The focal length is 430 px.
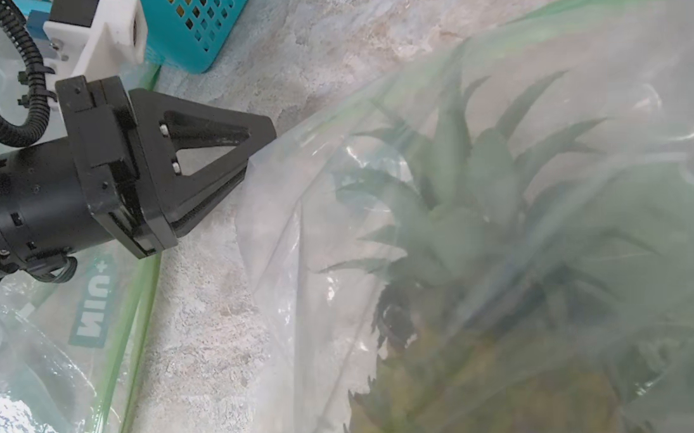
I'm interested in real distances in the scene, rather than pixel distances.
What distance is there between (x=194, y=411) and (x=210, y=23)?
0.280 m

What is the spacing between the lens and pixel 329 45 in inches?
12.93

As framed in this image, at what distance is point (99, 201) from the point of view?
192 mm

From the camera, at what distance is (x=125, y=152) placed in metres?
0.200

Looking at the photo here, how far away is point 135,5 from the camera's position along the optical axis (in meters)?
0.224

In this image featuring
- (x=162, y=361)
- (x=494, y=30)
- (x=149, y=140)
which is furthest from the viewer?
(x=162, y=361)

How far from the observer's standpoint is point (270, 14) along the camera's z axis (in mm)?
369

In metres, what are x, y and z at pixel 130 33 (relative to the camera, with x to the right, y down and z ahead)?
(-0.120, -0.094, 0.224)

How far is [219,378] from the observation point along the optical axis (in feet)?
0.878

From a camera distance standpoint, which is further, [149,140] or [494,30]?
[494,30]

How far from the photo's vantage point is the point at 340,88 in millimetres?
310

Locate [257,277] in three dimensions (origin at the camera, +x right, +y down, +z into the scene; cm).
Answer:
(-6.1, 3.8, 27.7)

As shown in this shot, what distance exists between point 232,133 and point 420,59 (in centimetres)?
12.9

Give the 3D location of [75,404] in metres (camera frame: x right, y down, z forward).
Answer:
(-0.200, 0.129, 0.293)

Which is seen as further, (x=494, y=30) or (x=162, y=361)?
(x=162, y=361)

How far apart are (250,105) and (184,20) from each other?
3.04 inches

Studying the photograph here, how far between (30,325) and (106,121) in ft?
0.747

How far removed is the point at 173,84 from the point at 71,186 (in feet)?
0.729

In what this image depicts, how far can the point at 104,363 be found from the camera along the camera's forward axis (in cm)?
29.5

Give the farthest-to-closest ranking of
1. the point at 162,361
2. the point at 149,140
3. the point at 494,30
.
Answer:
the point at 162,361 → the point at 494,30 → the point at 149,140

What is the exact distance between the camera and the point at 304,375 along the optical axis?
243mm

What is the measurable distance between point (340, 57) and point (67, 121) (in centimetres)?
19.3
